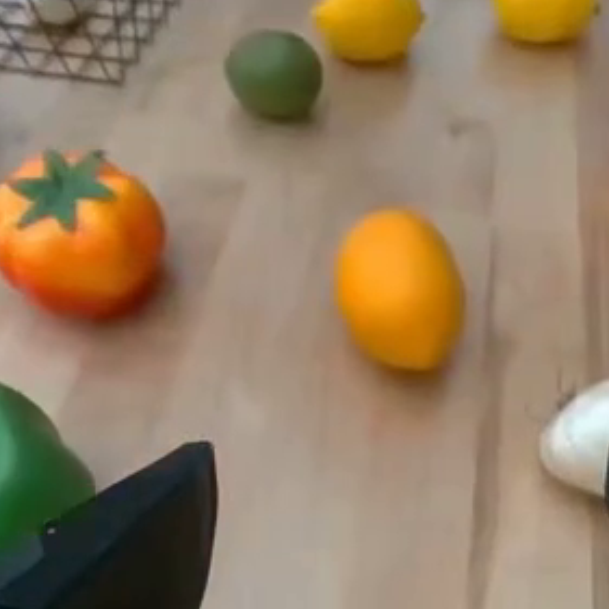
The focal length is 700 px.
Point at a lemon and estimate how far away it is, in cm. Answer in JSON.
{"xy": [369, 16], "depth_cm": 43.7}
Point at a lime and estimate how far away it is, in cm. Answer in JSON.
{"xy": [274, 68], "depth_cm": 40.7}
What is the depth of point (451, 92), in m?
0.448
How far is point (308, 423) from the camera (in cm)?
31.2
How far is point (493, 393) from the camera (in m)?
0.320
